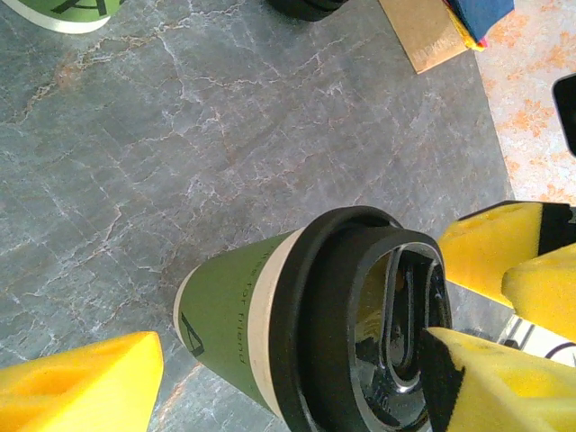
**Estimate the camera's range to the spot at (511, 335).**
475 mm from the camera.

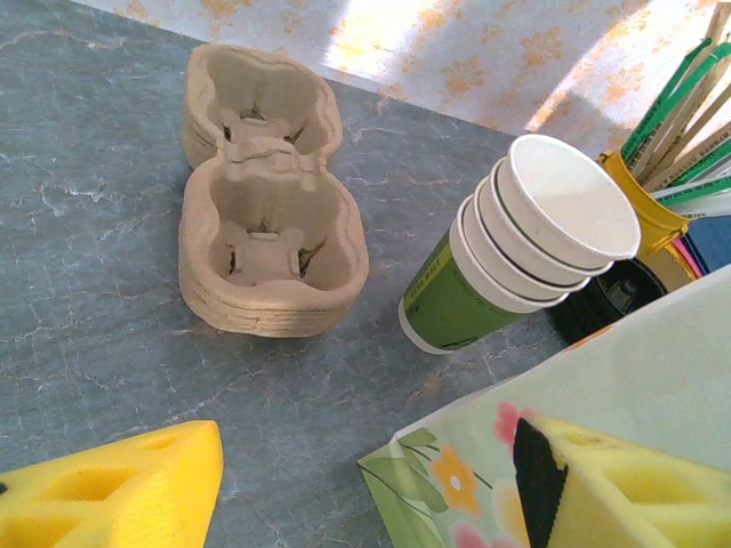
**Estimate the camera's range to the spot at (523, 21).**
495 mm from the camera.

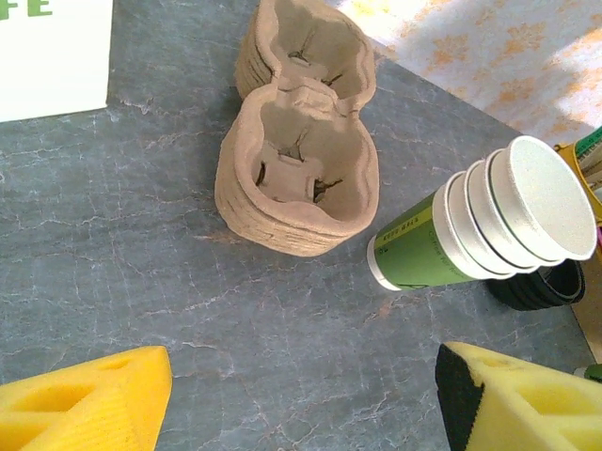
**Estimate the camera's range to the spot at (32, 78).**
221 mm from the camera.

